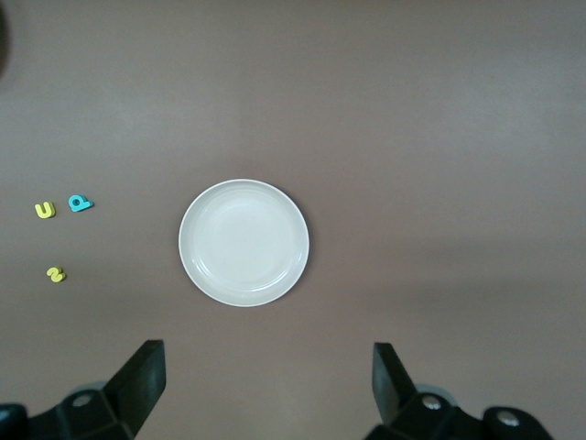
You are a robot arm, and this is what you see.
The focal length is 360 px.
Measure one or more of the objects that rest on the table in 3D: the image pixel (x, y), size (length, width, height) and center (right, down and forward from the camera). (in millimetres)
1. white plate: [244, 243], [196, 195, 20], [-75, 37, 555] mm

